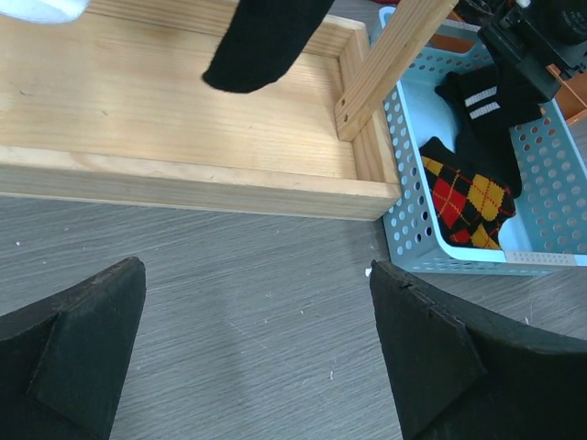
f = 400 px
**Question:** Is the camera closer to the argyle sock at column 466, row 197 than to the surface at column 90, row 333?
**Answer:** No

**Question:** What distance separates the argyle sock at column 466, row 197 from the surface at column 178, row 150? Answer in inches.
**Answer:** I get 11.3 inches.

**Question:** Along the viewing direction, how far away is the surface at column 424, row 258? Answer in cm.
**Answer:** Maybe 35.4 centimetres.

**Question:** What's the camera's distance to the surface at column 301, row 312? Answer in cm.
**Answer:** 35.1 centimetres, roughly.

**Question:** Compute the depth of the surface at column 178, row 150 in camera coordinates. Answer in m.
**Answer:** Estimated at 0.372 metres.

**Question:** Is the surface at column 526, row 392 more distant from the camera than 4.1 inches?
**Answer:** No

